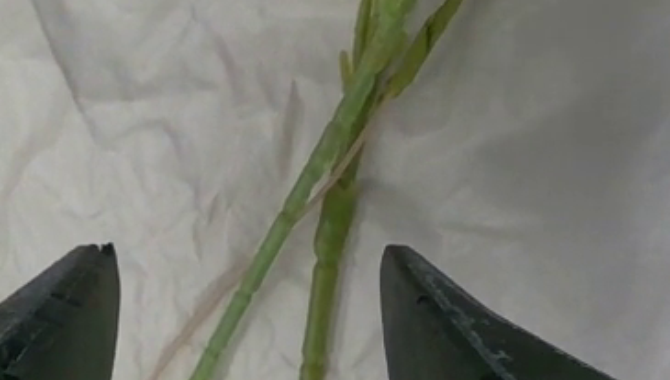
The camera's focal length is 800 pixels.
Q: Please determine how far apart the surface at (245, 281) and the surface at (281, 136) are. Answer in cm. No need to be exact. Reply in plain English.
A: The surface at (245, 281) and the surface at (281, 136) sit about 4 cm from each other.
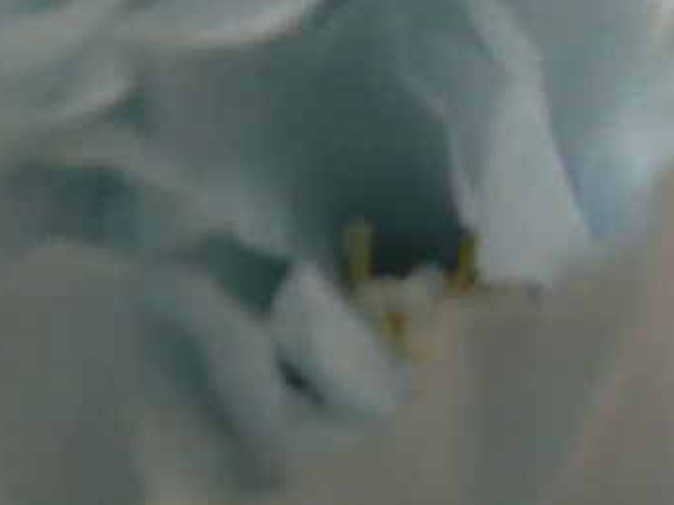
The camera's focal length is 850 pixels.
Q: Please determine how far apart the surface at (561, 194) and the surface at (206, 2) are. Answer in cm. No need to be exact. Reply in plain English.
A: The surface at (561, 194) and the surface at (206, 2) sit about 3 cm from each other.
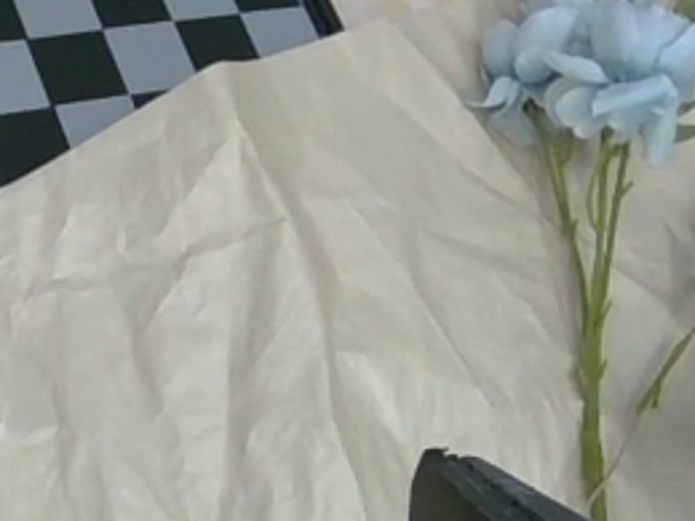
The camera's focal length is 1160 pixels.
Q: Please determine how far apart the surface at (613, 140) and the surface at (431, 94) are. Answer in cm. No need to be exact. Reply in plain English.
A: The surface at (613, 140) and the surface at (431, 94) sit about 9 cm from each other.
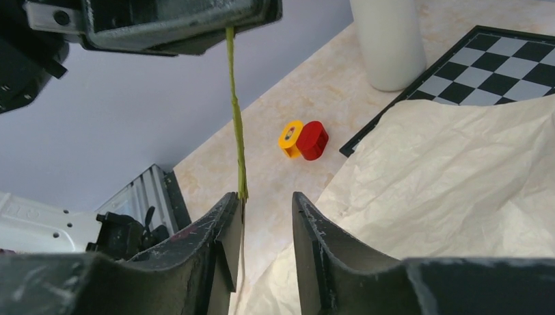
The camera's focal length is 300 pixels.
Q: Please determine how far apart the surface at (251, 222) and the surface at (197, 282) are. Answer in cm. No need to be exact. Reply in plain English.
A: The surface at (251, 222) and the surface at (197, 282) sit about 43 cm from each other.
